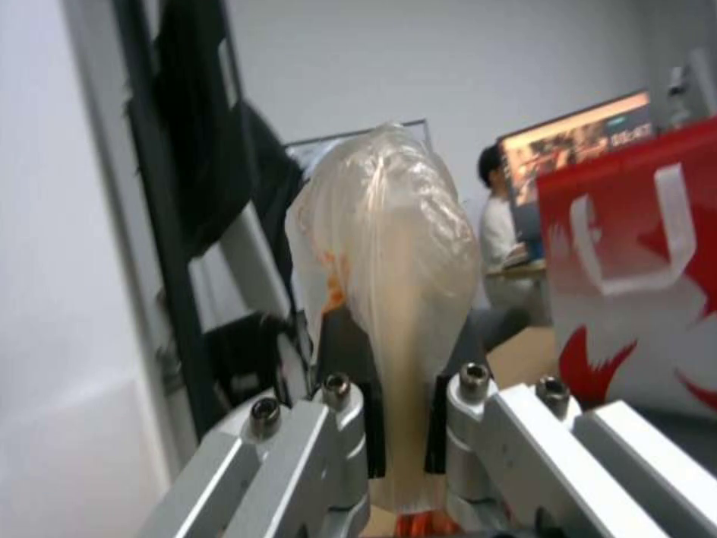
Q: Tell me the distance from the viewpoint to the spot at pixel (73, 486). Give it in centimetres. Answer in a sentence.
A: I'd estimate 49.7 centimeters.
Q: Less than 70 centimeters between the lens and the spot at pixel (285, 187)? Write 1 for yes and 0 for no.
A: 0
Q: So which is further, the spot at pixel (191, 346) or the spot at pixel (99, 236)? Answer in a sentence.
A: The spot at pixel (191, 346) is farther.
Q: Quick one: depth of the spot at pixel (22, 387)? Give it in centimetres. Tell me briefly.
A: Close to 48.5 centimeters.
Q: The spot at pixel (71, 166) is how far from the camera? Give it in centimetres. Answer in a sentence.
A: Its depth is about 50.3 centimeters.
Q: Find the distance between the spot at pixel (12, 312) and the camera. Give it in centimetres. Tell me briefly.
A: 48.0 centimeters, roughly.
